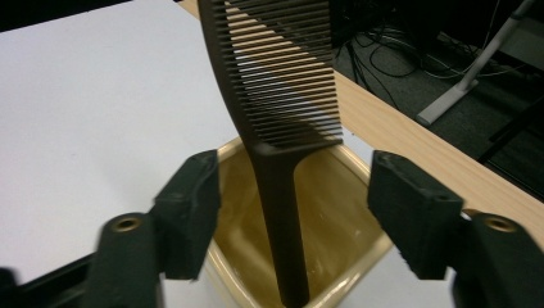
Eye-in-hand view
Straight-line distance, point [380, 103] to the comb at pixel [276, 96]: 29.8 cm.
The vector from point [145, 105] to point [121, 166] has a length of 8.0 cm.
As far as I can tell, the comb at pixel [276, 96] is 9.4 cm from the camera.
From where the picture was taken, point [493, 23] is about 126.3 cm away.
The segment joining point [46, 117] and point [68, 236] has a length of 14.4 cm.
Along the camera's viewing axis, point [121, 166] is 25.2 cm out.
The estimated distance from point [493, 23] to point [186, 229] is 169.4 cm.
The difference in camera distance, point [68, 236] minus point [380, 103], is -14.5 cm.
